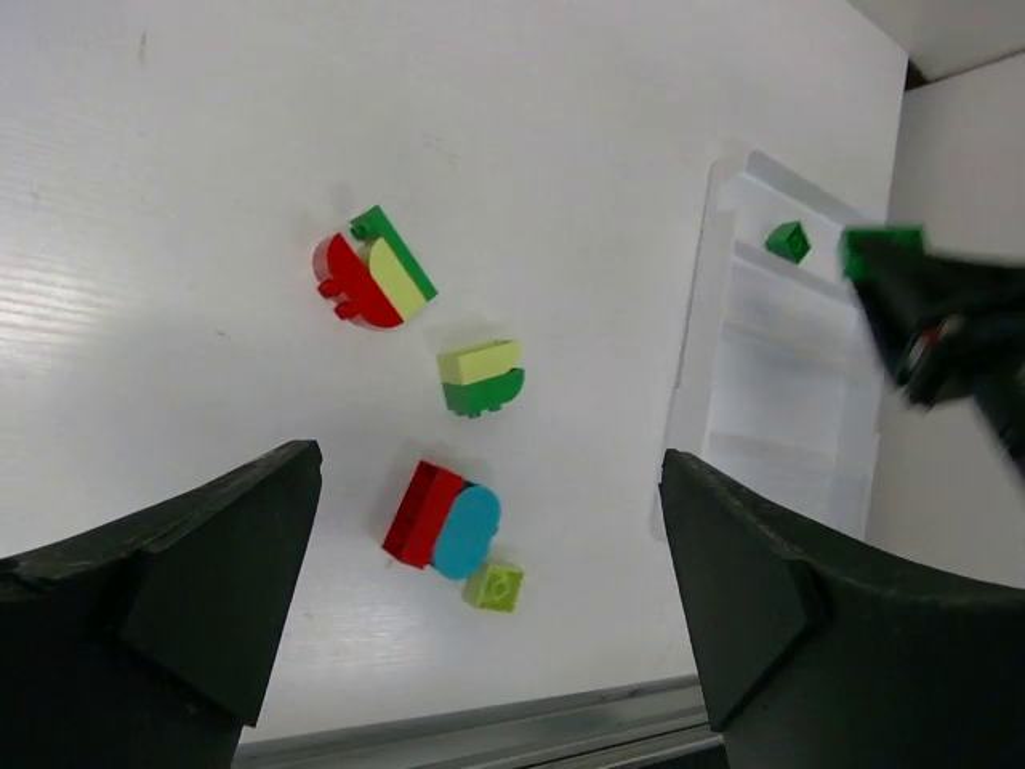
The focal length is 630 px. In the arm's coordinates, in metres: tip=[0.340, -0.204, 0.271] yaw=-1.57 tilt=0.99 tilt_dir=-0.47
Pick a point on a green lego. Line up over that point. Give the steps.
Green lego: at (492, 588)
Going straight down, the gripper lands at: (250, 404)
Offset right in the image ≈ 0.151 m
Offset up in the image ≈ -0.131 m
Image right, in the arm's axes = (cos(yaw), sin(yaw)) = (cos(-1.57), sin(-1.57)) = (0.001, -1.000)
Image up, in the arm's axes = (-sin(yaw), cos(yaw)) = (1.000, 0.001)
Move = offset right × image right + offset up × image up = 0.151 × (0.001, -1.000) + (-0.131) × (1.000, 0.001) = (-0.131, -0.151) m
Target = tip + move = (0.340, -0.204) + (-0.131, -0.151) = (0.209, -0.355) m
Length of the move = √((-0.131)² + (-0.151)²) = 0.200 m
Lined up before the move (within 0.02 m)? 0.200 ≥ 0.02, so no
